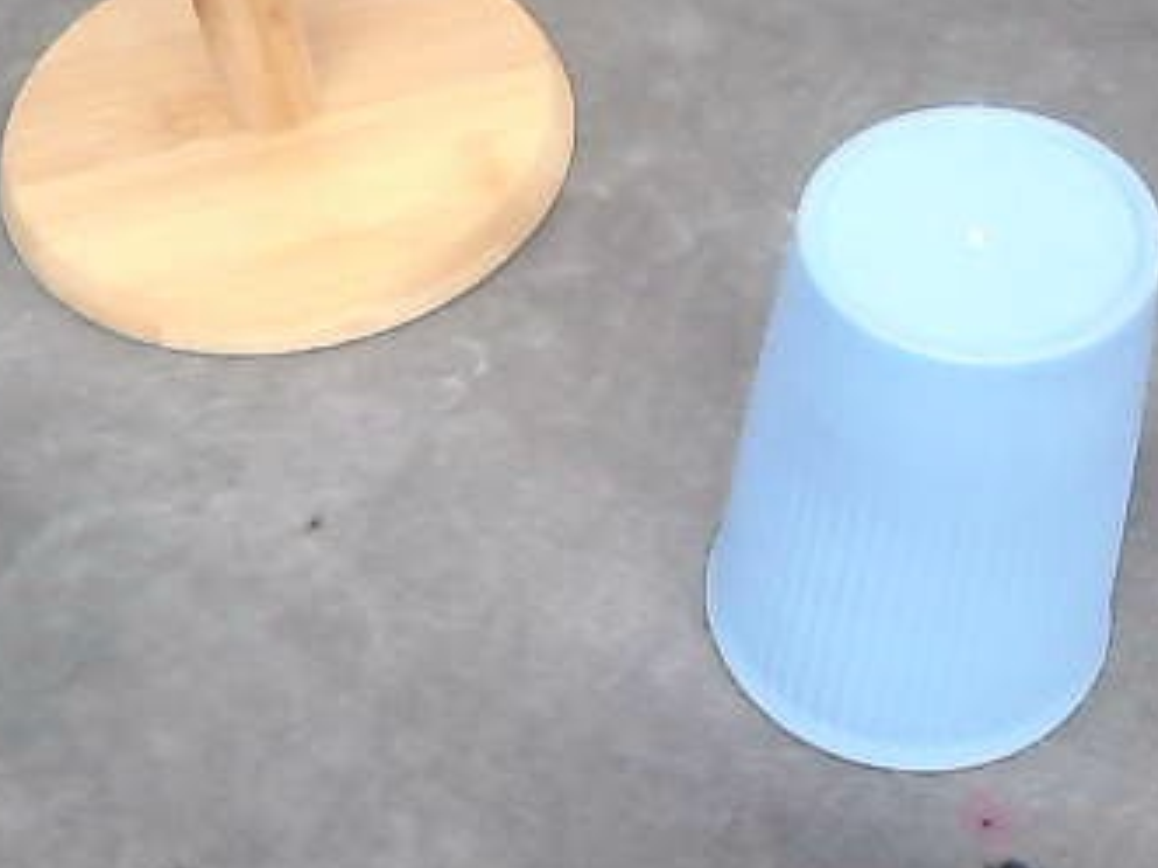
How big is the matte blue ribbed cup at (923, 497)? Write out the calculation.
Actual size ≈ 12.5 cm
Edges: (884, 763), (983, 106)
Size in pixels = √((983 − 884)² + (763 − 106)²) = 664 px
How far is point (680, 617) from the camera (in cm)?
33.6
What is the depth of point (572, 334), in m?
0.382
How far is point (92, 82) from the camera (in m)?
0.423
